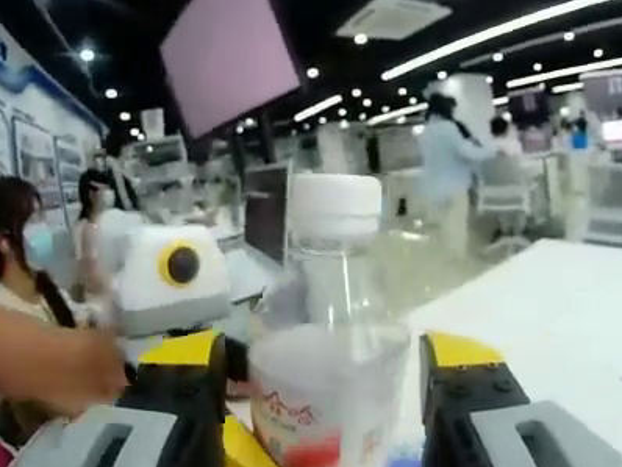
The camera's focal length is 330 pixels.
I'm wondering whether the white cap @ <328, 205> is less wide than 8 mm. Return a boolean. -> false
Estimate the distance from the camera to the bottle @ <328, 339>. -> 96 mm
What's the depth of the white cap @ <328, 205> in this frame? -> 105 mm
